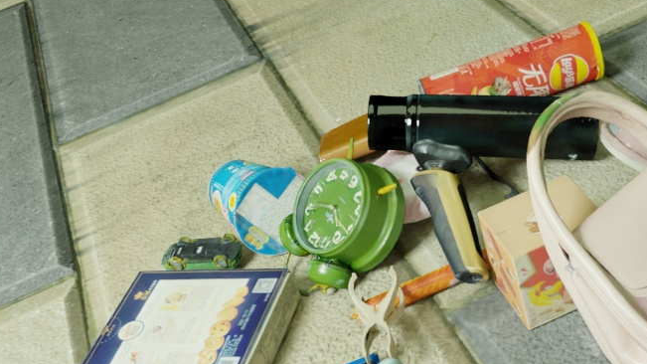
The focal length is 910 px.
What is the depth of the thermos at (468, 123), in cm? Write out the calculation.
Edge pixels: (367, 124), (598, 128)
Actual size across the view ≈ 25.1 cm
Size in pixels = sqrt((598 - 367)^2 + (128 - 124)^2) = 231 px
Distance = focal length * actual size / size in pixels = 910 * 25.1 / 231 = 98.9 cm
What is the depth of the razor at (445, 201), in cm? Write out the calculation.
Edge pixels: (437, 141), (459, 281)
Actual size across the view ≈ 13.9 cm
Size in pixels = sqrt((459 - 437)^2 + (281 - 141)^2) = 142 px
Distance = focal length * actual size / size in pixels = 910 * 13.9 / 142 = 89.1 cm
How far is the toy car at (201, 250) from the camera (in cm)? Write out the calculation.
Edge pixels: (164, 253), (241, 252)
Actual size across the view ≈ 8.5 cm
Size in pixels = sqrt((241 - 164)^2 + (253 - 252)^2) = 77 px
Distance = focal length * actual size / size in pixels = 910 * 8.5 / 77 = 100.5 cm
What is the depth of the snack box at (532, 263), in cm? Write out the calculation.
Edge pixels: (522, 192), (574, 310)
Actual size across the view ≈ 11.8 cm
Size in pixels = sqrt((574 - 522)^2 + (310 - 192)^2) = 129 px
Distance = focal length * actual size / size in pixels = 910 * 11.8 / 129 = 83.2 cm
